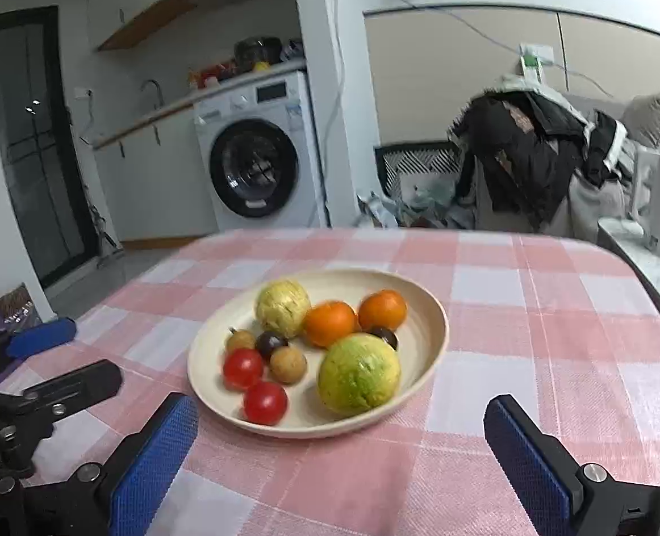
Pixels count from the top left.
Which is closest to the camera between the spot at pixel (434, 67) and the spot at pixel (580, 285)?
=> the spot at pixel (580, 285)
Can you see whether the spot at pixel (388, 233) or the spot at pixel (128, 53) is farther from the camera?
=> the spot at pixel (128, 53)
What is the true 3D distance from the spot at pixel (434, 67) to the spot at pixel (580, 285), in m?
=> 1.44 m
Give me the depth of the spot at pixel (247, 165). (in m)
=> 1.50 m
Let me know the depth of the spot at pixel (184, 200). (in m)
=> 1.72 m
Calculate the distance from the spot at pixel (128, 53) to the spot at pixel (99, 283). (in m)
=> 1.64 m
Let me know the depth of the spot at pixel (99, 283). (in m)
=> 1.70 m
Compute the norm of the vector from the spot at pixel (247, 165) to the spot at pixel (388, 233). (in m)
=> 1.22 m
